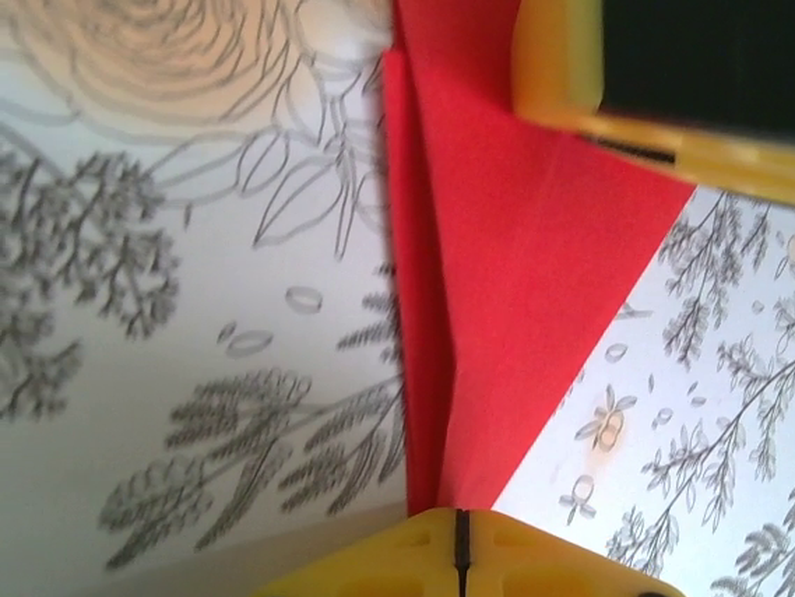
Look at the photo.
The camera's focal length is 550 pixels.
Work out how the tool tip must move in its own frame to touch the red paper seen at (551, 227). right by 1.8 centimetres, up by 4.4 centimetres, forward by 3.7 centimetres
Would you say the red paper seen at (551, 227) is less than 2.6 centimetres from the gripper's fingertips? no
